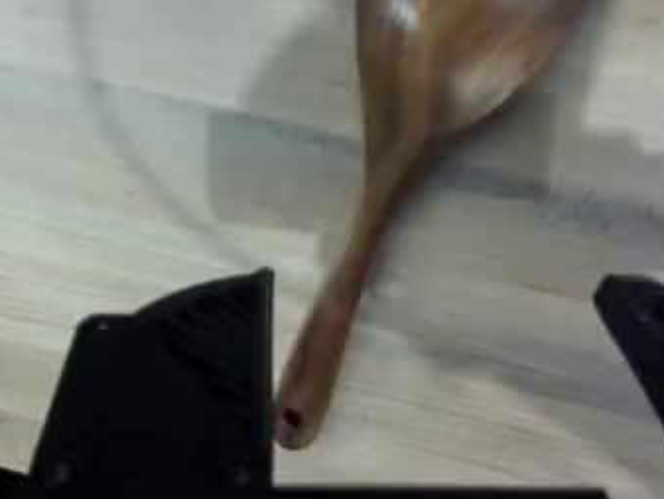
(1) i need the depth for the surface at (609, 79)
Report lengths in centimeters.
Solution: It's roughly 24.9 centimeters from the lens.
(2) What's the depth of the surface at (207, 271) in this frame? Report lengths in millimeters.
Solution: The surface at (207, 271) sits about 305 millimeters away.
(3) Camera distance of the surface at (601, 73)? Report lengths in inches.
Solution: Around 9.8 inches.
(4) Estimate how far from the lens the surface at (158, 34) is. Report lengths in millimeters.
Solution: Looks like 263 millimeters.
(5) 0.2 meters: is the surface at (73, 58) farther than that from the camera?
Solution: Yes
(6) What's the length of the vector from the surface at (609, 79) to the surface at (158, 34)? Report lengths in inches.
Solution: It's about 6.3 inches.
